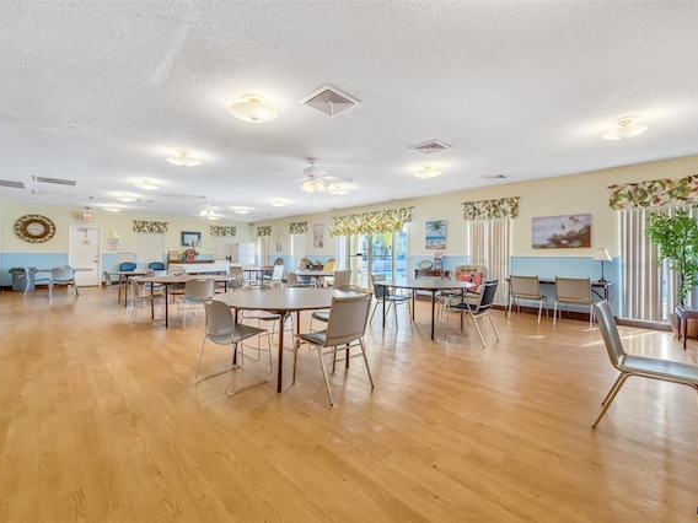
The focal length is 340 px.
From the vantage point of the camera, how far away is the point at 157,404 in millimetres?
2501

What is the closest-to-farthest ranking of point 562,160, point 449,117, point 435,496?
1. point 435,496
2. point 449,117
3. point 562,160

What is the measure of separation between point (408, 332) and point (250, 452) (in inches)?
129

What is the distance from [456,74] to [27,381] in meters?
4.40

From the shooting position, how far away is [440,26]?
210 centimetres

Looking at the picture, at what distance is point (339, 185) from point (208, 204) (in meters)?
4.60

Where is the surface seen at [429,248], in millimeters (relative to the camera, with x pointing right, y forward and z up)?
(1923, 8194, 312)

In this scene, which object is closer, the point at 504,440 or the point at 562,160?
the point at 504,440

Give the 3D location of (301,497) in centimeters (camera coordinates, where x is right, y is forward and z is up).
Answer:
(-22, 159, -110)

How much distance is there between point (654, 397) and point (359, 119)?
3537 millimetres

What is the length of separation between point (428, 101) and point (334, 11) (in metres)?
1.42

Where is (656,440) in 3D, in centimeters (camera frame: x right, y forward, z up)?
(187, 211, -109)

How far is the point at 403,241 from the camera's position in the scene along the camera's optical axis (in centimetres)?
890

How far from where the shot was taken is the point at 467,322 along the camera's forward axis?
18.2 ft

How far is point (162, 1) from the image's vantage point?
1891 mm

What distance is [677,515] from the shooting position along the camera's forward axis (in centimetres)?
152

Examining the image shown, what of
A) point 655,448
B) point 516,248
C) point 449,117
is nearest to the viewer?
point 655,448

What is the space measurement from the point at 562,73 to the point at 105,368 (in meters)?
4.73

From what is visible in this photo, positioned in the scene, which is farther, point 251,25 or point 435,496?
point 251,25

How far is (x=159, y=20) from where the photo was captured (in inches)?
80.3

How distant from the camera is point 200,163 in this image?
524cm

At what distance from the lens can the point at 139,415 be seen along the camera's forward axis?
2327mm
